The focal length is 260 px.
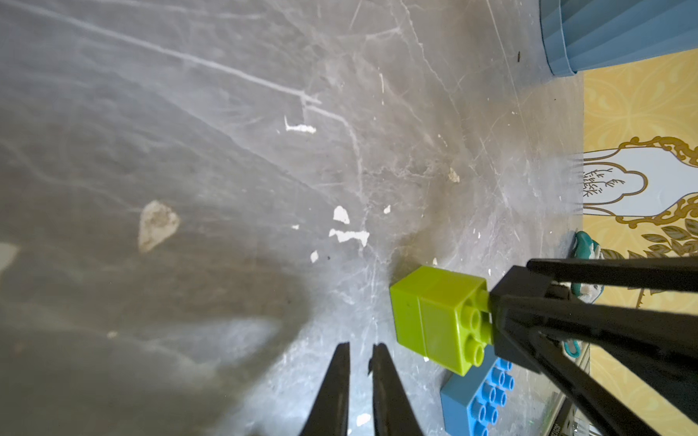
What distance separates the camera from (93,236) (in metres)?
0.068

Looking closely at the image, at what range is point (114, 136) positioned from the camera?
0.070 meters

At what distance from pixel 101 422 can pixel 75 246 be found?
0.142 ft

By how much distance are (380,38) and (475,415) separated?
0.213m

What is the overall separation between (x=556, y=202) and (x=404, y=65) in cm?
35.0

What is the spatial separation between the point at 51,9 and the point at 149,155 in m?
0.035

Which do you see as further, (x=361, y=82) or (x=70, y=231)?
(x=361, y=82)

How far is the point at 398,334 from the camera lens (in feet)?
0.463

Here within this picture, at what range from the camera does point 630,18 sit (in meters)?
0.255

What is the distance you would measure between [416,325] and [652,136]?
2.157 ft

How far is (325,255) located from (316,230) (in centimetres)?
1.1

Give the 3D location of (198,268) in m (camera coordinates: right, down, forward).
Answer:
(-0.047, 0.015, 0.083)

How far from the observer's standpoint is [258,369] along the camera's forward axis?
96mm

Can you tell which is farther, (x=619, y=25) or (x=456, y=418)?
(x=619, y=25)

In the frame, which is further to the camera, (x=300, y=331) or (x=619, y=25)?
(x=619, y=25)

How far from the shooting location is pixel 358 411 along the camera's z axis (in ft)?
0.416

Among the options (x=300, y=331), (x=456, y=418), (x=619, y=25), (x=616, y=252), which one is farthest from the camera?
(x=616, y=252)

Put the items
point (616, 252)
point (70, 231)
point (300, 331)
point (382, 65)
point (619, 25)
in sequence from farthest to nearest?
point (616, 252), point (619, 25), point (382, 65), point (300, 331), point (70, 231)

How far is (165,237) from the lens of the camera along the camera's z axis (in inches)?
3.05

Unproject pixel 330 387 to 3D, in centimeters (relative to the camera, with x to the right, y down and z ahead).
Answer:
(-0.5, 4.4, 7.3)

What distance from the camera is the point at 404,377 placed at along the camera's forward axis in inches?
5.86

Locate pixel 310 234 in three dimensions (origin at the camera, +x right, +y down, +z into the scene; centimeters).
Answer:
(-1.5, 0.6, 10.8)

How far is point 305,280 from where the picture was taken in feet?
0.350
